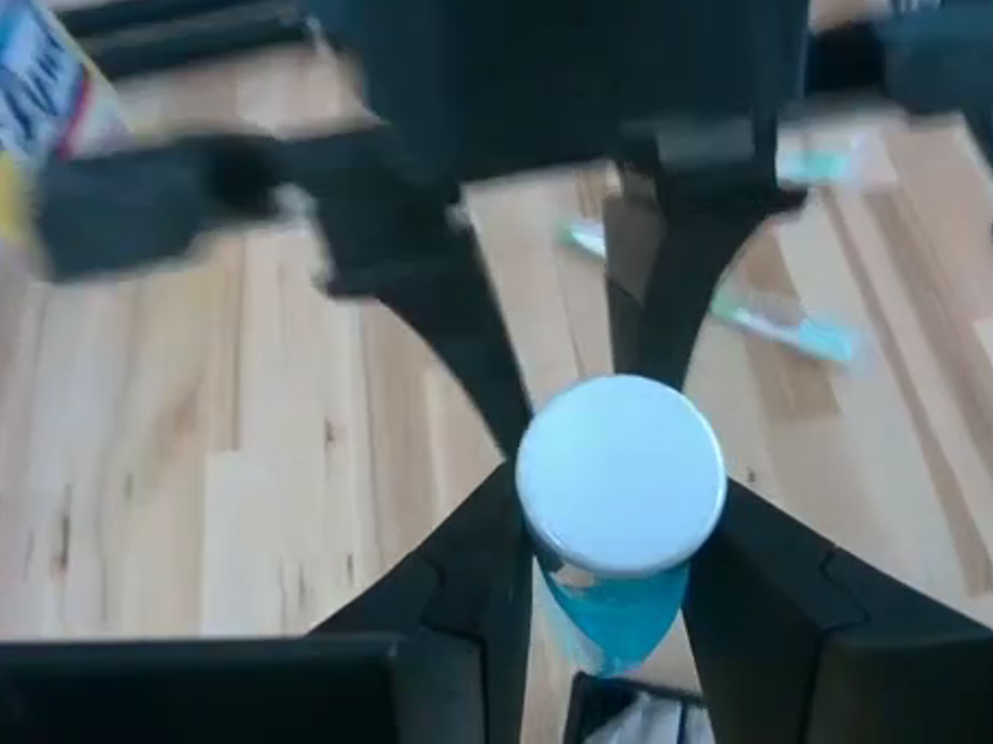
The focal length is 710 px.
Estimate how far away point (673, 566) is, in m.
0.077
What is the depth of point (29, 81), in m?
0.350
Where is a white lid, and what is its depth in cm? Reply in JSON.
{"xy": [620, 468], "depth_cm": 8.0}
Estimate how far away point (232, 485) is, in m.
0.393
